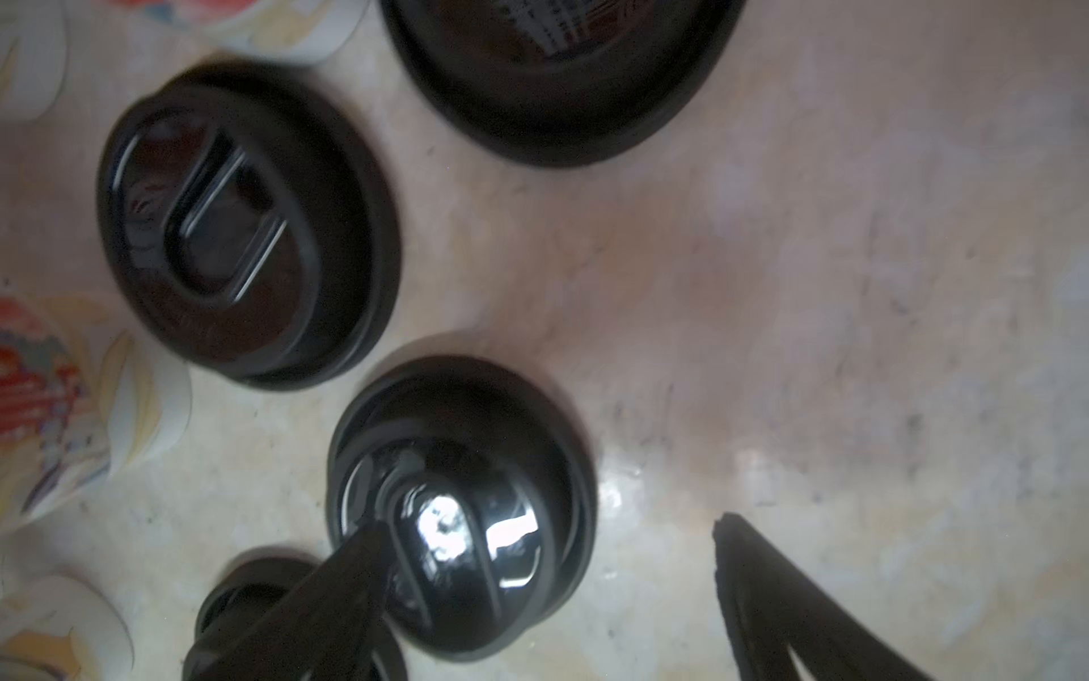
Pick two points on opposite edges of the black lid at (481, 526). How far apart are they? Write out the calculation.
Physical size ≈ 8.1 cm
Endpoints: (377, 381), (546, 615)
Size in pixels = √((546 - 377)² + (615 - 381)²) = 289 px
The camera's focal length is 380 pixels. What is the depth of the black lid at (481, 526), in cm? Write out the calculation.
Distance from the camera = focal length × physical size / size in pixels = 380 × 8.1 / 289 = 10.7 cm
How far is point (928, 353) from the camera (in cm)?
9.9
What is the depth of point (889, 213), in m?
0.094
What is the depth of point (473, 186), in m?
0.109
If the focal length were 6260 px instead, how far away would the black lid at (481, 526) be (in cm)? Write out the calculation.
Distance from the camera = focal length × physical size / size in pixels = 6260 × 8.1 / 289 = 175.5 cm
